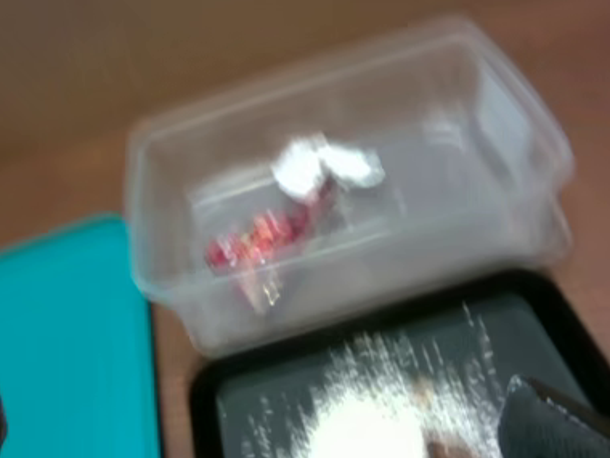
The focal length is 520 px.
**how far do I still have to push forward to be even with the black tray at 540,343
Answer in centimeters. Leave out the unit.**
22.7

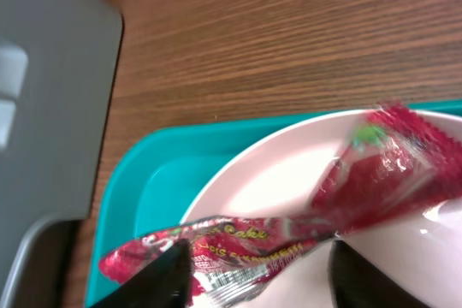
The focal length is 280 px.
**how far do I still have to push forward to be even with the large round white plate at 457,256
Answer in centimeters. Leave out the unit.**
0.6

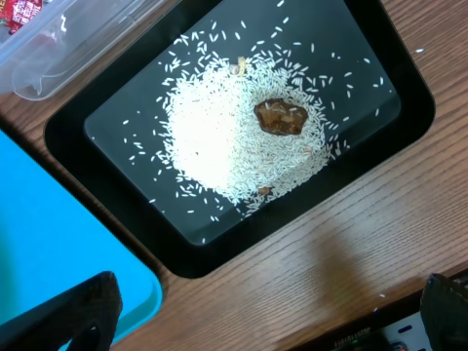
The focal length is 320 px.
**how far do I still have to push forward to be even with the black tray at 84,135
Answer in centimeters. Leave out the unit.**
20.3

